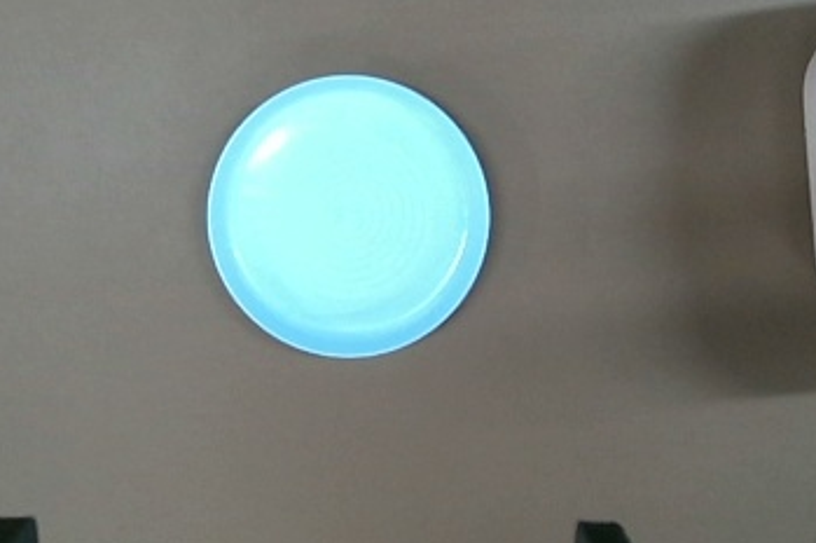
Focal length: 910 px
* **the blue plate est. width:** 7.3 in
